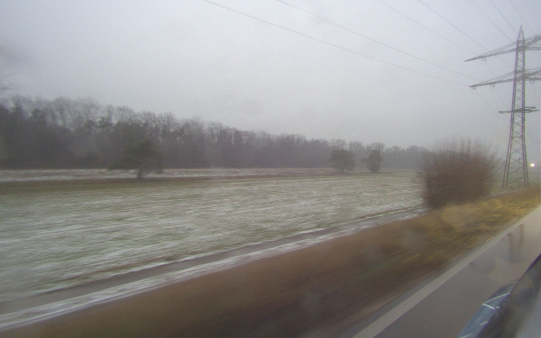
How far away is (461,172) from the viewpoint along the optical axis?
14.4 meters

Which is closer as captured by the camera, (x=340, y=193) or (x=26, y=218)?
(x=26, y=218)

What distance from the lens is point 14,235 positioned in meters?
16.4

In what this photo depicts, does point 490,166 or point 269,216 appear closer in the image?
point 490,166

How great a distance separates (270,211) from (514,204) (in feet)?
55.8

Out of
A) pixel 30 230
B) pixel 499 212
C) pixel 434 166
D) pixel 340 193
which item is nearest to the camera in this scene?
pixel 499 212

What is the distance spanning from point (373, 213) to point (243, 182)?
119ft

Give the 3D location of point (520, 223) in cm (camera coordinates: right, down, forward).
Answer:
(699, 152, 772)

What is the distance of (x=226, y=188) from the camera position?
150ft

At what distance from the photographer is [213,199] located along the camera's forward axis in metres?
32.9

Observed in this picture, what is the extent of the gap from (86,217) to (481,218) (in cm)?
2455

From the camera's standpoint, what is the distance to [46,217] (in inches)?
860

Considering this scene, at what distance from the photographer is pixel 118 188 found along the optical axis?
41.1 m

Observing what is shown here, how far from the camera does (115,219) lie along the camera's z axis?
2123 cm

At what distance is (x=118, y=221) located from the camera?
20.6 m

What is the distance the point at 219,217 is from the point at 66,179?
4158 cm

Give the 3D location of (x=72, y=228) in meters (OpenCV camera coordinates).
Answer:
(-12.88, 3.96, 18.51)

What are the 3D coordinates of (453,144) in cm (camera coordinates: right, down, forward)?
(1175, -130, 1762)

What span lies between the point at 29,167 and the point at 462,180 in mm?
101305

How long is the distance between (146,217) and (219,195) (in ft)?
49.3

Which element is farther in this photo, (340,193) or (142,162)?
(142,162)

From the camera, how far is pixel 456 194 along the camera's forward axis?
1465 centimetres

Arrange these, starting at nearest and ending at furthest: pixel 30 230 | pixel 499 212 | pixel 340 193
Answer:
pixel 499 212 → pixel 30 230 → pixel 340 193
